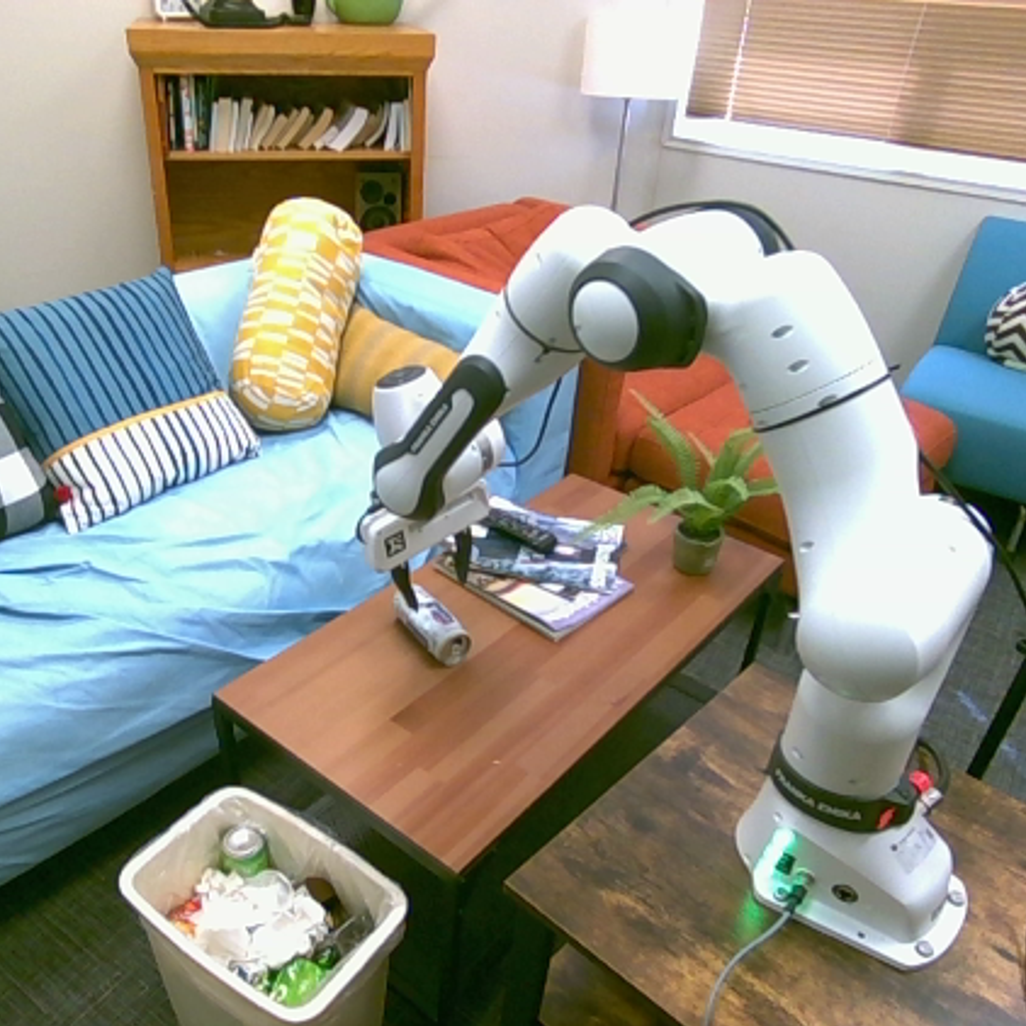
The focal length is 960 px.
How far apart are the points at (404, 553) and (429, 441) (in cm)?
27.7
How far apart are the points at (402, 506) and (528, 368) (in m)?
0.234
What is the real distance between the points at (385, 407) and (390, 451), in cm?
9.8
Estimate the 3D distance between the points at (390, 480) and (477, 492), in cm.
25.1
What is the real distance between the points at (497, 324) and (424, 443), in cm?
15.5
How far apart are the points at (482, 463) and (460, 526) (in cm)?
20.5
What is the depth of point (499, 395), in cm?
97.1
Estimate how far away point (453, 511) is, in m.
1.316
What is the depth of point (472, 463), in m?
1.128
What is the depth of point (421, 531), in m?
1.298
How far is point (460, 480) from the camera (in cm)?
111.9
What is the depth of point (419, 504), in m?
1.100
